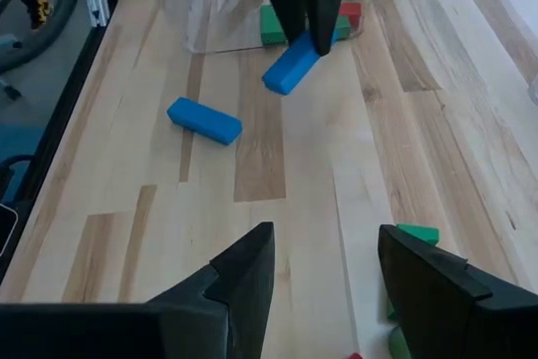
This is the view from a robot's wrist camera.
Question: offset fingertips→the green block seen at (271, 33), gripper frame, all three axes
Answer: left by 5 centimeters, up by 9 centimeters, forward by 32 centimeters

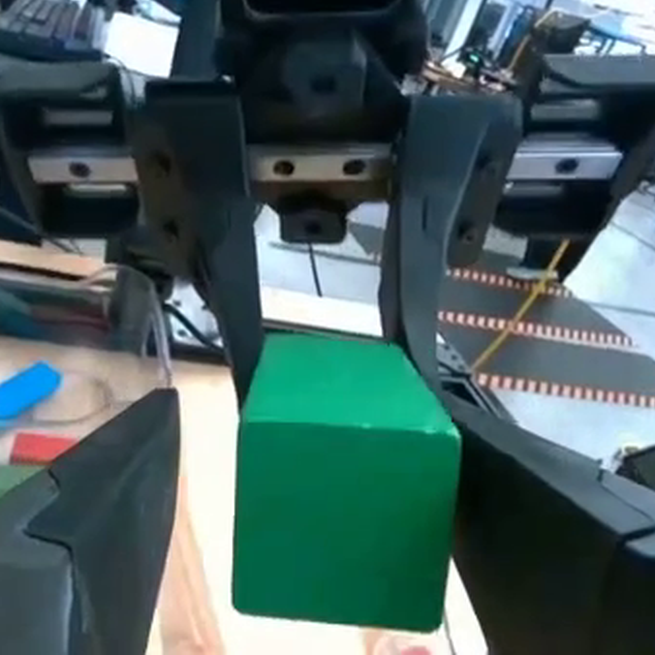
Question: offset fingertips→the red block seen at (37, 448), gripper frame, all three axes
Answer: left by 16 centimeters, down by 19 centimeters, forward by 28 centimeters

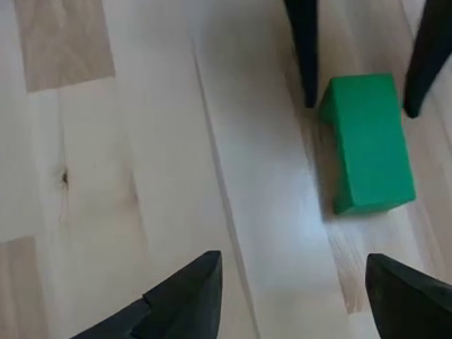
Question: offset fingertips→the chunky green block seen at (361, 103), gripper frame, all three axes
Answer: right by 3 centimeters, up by 4 centimeters, forward by 7 centimeters

